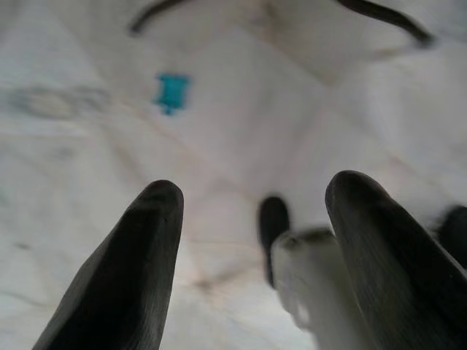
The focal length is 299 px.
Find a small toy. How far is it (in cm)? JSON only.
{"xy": [171, 93], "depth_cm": 63.1}
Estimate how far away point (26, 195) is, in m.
0.752
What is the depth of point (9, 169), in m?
0.758
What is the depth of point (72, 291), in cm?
6.0
